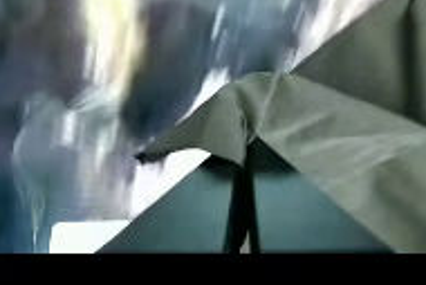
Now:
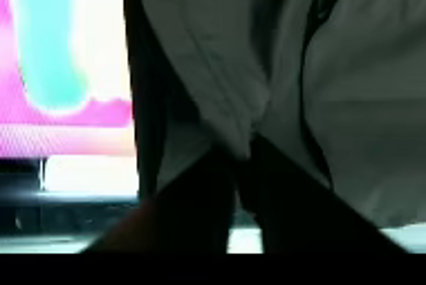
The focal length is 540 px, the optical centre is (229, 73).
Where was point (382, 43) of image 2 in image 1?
out of view
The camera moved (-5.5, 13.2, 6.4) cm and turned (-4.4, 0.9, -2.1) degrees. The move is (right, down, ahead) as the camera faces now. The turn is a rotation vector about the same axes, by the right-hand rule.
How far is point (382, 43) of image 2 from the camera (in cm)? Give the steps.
In image 1: out of view, so can't triangulate
Depth ≈ 19.8 cm
